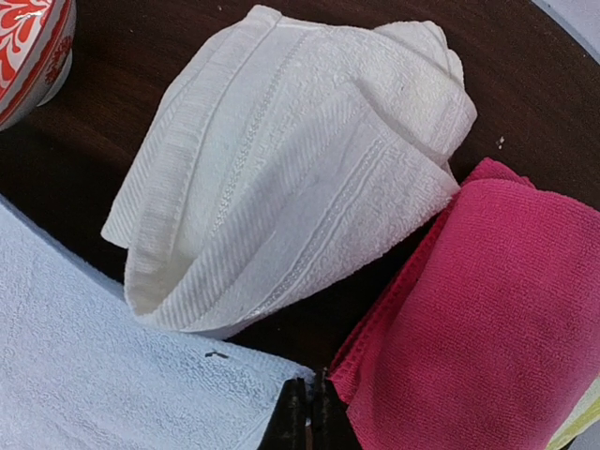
Operator: Checking: how far is the spot at pixel 105,425 from my camera right now? Tell me briefly.
Robot: It's roughly 5.6 in from the lens.
Operator: does the spot at pixel 44,155 exceed 3 in in distance from the camera
Robot: Yes.
Operator: Measured from the camera, is the spot at pixel 111,113 farther than the spot at pixel 469,422?
Robot: Yes.
Operator: What's the z-distance of the spot at pixel 52,231 from the camera? Tell me briefly.
Robot: Roughly 5.7 in.
Operator: How far back from the lens is the spot at pixel 59,335? Tell me briefly.
Robot: I'd say 5.5 in.
Operator: Check whether the distance from the camera to the spot at pixel 102,93 is below 10 in.
Robot: Yes.
Operator: If you stretched a string from the spot at pixel 44,155 straight to the spot at pixel 52,231, how long would it be? Tell me briefly.
Robot: Estimated: 1.8 in.
